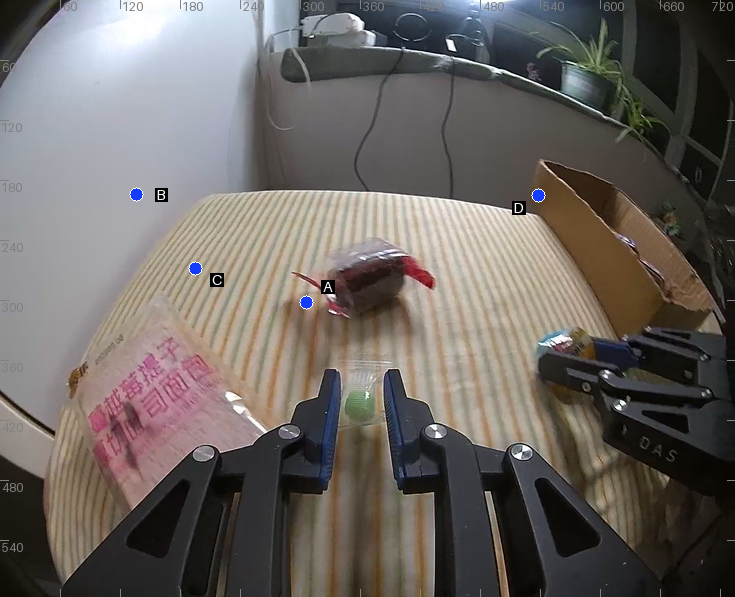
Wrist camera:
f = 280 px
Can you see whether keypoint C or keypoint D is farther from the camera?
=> keypoint D
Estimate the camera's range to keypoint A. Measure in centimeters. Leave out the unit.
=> 18.1
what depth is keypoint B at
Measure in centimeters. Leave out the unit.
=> 20.3
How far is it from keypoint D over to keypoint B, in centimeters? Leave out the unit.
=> 46.3
